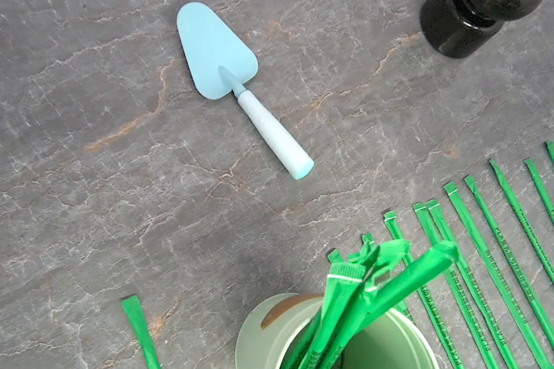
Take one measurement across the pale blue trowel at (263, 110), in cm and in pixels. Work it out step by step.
Real size ~ 19.4 cm
Edges: (176, 21), (314, 163)
Apparent size = sqrt((314 - 176)**2 + (163 - 21)**2) = 198 px
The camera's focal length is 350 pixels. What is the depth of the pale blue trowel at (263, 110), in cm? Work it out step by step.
Depth = focal length * real size / apparent size = 350 * 19.4 / 198 = 34.3 cm
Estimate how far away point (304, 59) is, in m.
0.403
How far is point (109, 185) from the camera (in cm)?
32.7
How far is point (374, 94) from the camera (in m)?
0.417
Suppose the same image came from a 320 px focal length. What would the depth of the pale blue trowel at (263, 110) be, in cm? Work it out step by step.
Depth = focal length * real size / apparent size = 320 * 19.4 / 198 = 31.4 cm
